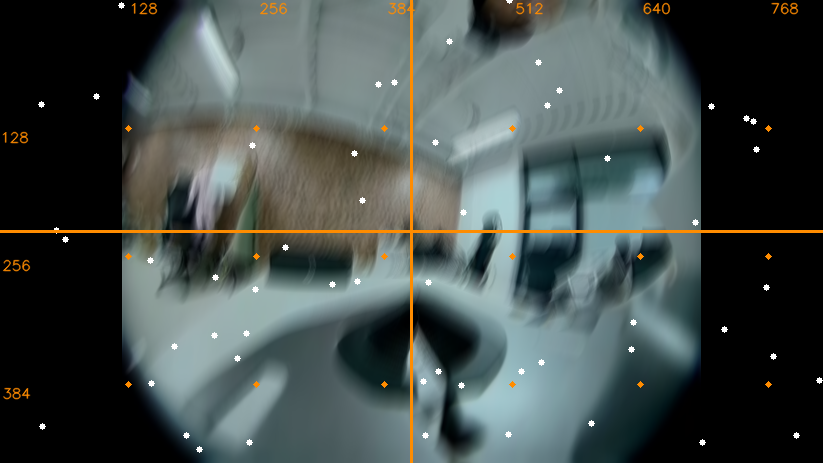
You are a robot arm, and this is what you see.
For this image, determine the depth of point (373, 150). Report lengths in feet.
Close to 6.7 feet.
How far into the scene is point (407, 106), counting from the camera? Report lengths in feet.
Close to 5.5 feet.
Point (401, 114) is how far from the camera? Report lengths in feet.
Looks like 6.0 feet.
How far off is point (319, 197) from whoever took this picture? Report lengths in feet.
Maybe 5.6 feet.
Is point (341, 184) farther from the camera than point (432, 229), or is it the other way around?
The farther one is point (432, 229).
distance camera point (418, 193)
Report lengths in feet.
I'd say 8.2 feet.
